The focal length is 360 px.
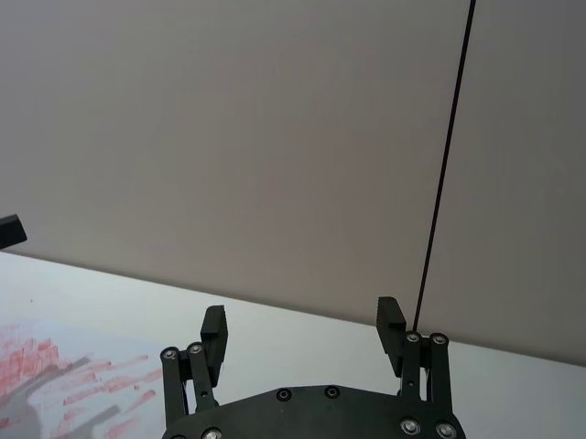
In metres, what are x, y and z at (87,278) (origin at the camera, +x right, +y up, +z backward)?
(-0.303, -0.087, -0.532)

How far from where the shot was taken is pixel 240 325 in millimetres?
453

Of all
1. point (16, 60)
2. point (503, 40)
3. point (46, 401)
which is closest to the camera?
point (503, 40)

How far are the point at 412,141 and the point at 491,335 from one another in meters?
0.248

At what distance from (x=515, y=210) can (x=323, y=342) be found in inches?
9.83

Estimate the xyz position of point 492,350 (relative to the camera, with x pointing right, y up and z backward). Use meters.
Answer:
(0.229, -0.150, -0.408)

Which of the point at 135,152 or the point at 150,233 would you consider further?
the point at 150,233

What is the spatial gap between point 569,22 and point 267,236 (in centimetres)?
35.0

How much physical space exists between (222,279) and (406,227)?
0.262 meters

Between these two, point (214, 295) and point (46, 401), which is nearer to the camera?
point (46, 401)

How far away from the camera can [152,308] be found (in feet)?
1.562

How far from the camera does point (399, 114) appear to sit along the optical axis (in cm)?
34.7

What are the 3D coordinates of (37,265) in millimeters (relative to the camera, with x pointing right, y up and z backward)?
(-396, -72, -558)

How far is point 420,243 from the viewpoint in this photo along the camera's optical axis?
1.302 ft

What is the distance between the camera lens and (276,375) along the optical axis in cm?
38.8

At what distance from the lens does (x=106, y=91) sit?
440 millimetres

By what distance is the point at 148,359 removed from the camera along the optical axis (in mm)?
402

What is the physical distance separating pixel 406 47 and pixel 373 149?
9.8cm

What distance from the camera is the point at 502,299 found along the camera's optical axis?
39.4 centimetres

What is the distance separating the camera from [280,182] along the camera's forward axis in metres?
0.419

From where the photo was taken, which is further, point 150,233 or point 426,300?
point 150,233

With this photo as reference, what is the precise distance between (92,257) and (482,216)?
1.802 feet

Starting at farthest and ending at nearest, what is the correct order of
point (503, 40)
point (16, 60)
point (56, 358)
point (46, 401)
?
1. point (16, 60)
2. point (56, 358)
3. point (46, 401)
4. point (503, 40)
